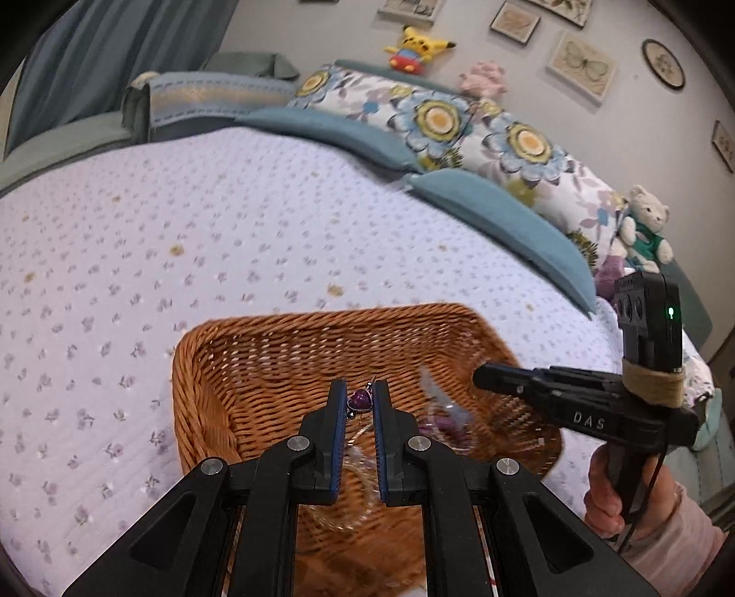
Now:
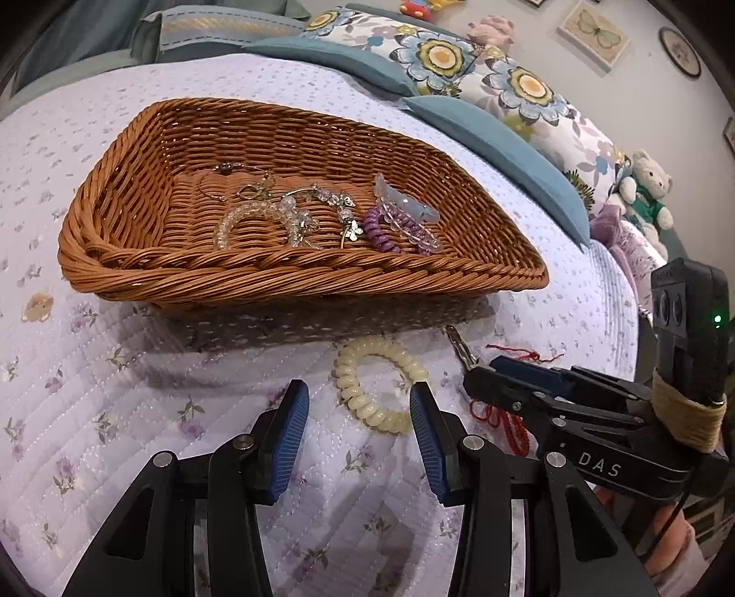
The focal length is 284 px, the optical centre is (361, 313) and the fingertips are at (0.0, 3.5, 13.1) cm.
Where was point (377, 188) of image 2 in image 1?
[423, 389]
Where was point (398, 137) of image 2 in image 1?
[434, 313]
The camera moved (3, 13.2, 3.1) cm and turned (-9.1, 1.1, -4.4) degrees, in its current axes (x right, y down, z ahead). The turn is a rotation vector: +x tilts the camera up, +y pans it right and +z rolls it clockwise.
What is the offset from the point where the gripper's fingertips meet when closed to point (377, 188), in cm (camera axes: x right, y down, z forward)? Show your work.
Same point in image 1: (423, 389)
Lens distortion: too large to triangulate
Estimated depth ≈ 22.3 cm
Right of the camera ≈ 1.3 cm
Down from the camera ≈ -10.6 cm
Offset = (right, down, depth) − fingertips = (1.3, -10.6, 22.3) − (0.0, 3.5, 13.1) = (1.3, -14.1, 9.2) cm
Would closing now pinch that exact spot? no
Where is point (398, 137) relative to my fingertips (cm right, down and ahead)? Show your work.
Same point in image 1: (434, 313)
Lens distortion: too large to triangulate
Estimated depth ≈ 23.5 cm
Right of the camera ≈ 3.6 cm
Down from the camera ≈ -17.0 cm
Offset = (right, down, depth) − fingertips = (3.6, -17.0, 23.5) − (0.0, 3.5, 13.1) = (3.6, -20.5, 10.4) cm
Would closing now pinch that exact spot? no
